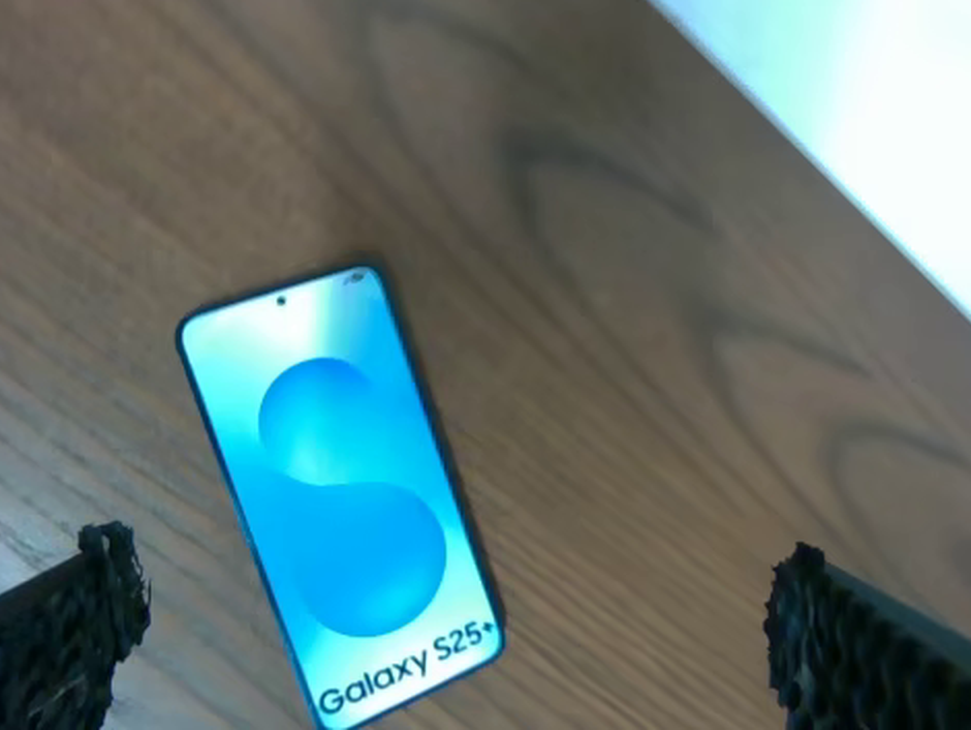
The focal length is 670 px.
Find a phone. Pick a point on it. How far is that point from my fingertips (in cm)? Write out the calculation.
Where the fingertips would meet: at (446, 596), depth ≈ 9.5 cm
Phone: at (298, 365), depth ≈ 23.3 cm
Ahead = object depth - fingertip depth = 23.3 - 9.5 = 13.8 cm
Right of the fingertips ≈ -5.3 cm
Down from the fingertips ≈ -3.2 cm
Total distance = √(ahead² + right² + down²) = √(13.8² + (-5.3)² + (-3.2)²) = 15.1 cm
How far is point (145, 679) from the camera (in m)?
0.22
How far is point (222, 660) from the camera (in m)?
0.23
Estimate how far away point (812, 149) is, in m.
0.30
